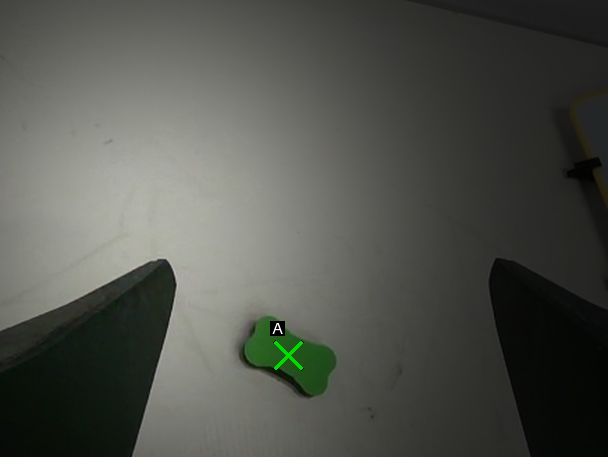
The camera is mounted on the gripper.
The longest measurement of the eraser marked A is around 7.1 cm.
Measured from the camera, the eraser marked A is 42.3 cm away.
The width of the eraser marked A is 3.5 cm.
